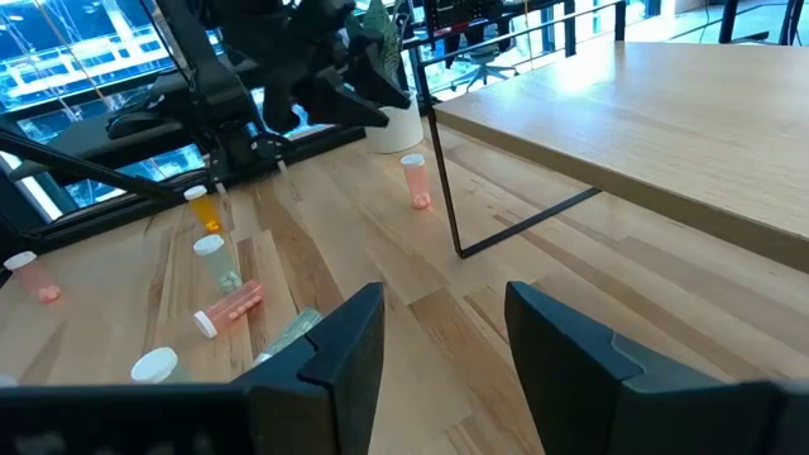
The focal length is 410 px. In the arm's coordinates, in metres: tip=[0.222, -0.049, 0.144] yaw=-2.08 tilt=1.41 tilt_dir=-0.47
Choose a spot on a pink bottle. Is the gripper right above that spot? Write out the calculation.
Pink bottle: pixel (411, 159)
Where the gripper would land: below the picture
Offset right in the picture ≈ -0.035 m
Offset up in the picture ≈ 0.372 m
Picture right, in the arm's axes = (cos(yaw), sin(yaw)) = (cos(-2.08), sin(-2.08)) = (-0.487, -0.873)
Picture up, in the arm's axes = (-sin(yaw), cos(yaw)) = (0.873, -0.487)
Move = offset right × picture right + offset up × picture up = -0.035 × (-0.487, -0.873) + 0.372 × (0.873, -0.487) = (0.342, -0.151) m
New position = tip + move = (0.222, -0.049) + (0.342, -0.151) = (0.564, -0.200) m
Distance to move = √(0.342² + (-0.151)²) = 0.374 m
Lined up (within 0.02 m)? 0.374 ≥ 0.02, so no
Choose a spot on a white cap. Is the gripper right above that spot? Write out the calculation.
White cap: pixel (156, 365)
Where the gripper would land: below the picture
Offset right in the picture ≈ -0.203 m
Offset up in the picture ≈ 0.097 m
Picture right, in the arm's axes = (cos(yaw), sin(yaw)) = (cos(-2.08), sin(-2.08)) = (-0.487, -0.873)
Picture up, in the arm's axes = (-sin(yaw), cos(yaw)) = (0.873, -0.487)
Move = offset right × picture right + offset up × picture up = -0.203 × (-0.487, -0.873) + 0.097 × (0.873, -0.487) = (0.184, 0.130) m
New position = tip + move = (0.222, -0.049) + (0.184, 0.130) = (0.406, 0.081) m
Distance to move = √(0.184² + 0.130²) = 0.225 m
Lined up (within 0.02 m)? 0.225 ≥ 0.02, so no
